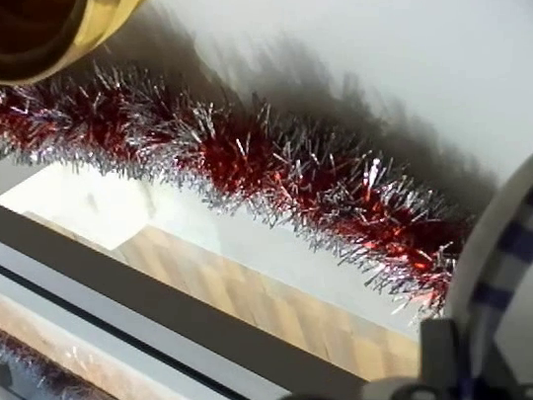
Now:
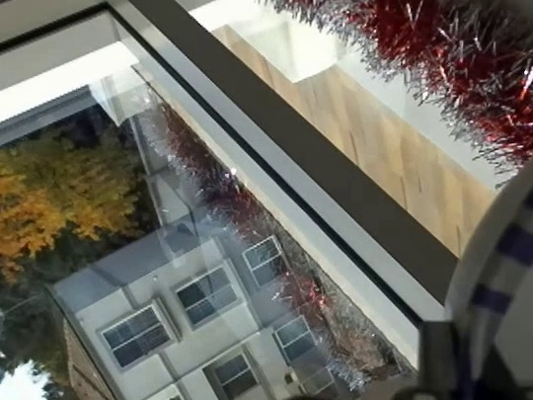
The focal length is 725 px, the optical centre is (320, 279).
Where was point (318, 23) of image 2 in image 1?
[148, 176]
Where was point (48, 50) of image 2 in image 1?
out of view
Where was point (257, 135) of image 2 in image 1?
[98, 303]
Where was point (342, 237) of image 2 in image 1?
[214, 381]
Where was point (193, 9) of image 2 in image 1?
out of view
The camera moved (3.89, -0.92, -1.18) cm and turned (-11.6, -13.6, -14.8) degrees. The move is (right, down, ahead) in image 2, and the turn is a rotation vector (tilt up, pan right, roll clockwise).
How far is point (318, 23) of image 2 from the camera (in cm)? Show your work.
Same point in image 1: (148, 176)
Lens distortion: small
Corrected for the turn = (148, 176) rotated by (11.6, 13.6, 14.8) degrees = (370, 5)
Shift in x = 370 - 318 = 52 px
Pixels from centre = 370 - 320 = 50 px
Depth = (focal length * move right - pixels from centre * move ahead) / shift = (725 * 3.89 - 50 * (-1.18)) / 52 = (2820.25 - (-59)) / 52 = 2879.25 / 52 = 55.4 cm
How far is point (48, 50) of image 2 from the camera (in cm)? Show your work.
Same point in image 1: out of view, so can't triangulate
Depth by eye: about 97.3 cm
